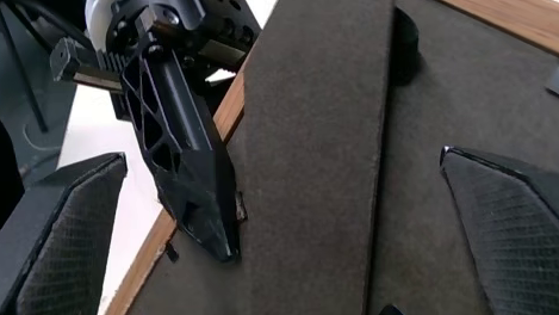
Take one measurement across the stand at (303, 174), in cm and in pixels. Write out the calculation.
True span ≈ 3.5 cm
Edge pixels: (242, 168), (377, 182)
Span in pixels = √((377 − 242)² + (182 − 168)²) = 136 px
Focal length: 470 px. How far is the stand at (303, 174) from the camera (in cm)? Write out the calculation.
Depth = focal length × true span ÷ span in pixels = 470 × 3.5 ÷ 136 = 12.1 cm
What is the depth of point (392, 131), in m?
0.113
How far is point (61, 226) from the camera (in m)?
0.069
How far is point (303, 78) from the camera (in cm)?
12.2
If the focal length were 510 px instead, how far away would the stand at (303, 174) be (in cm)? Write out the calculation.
Depth = focal length × true span ÷ span in pixels = 510 × 3.5 ÷ 136 = 13.1 cm
